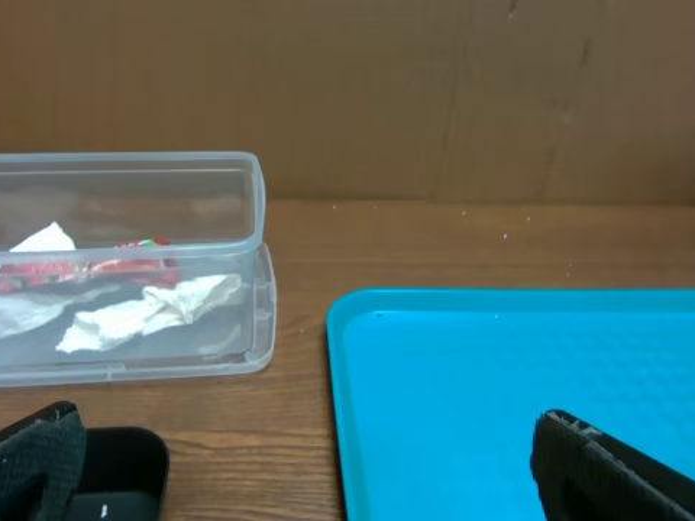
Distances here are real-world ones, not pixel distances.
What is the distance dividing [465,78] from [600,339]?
12.78 inches

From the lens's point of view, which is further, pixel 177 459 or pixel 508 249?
pixel 508 249

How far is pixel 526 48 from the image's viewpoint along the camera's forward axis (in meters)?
0.542

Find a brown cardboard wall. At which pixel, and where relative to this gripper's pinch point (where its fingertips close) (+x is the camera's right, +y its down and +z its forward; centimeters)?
(427, 87), offset (10.1, -23.6, 46.1)

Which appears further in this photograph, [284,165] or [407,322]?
[284,165]

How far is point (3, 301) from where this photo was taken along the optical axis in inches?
11.65

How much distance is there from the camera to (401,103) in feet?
1.847

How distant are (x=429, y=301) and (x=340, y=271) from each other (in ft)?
0.314

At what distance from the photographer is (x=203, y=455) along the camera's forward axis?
27.2 cm

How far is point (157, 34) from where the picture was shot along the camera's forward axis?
50.2 centimetres

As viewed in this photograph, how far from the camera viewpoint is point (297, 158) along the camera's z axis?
0.589m

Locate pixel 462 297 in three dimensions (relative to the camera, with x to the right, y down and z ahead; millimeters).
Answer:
(99, 32, 415)

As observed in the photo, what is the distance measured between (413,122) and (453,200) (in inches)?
4.76

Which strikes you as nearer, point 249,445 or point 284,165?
point 249,445

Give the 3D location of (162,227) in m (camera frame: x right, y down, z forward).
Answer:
(-0.180, -0.032, 0.447)

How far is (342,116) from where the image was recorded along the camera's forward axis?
0.566 metres

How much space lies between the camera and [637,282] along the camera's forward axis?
48.3 cm

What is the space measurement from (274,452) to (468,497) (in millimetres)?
113
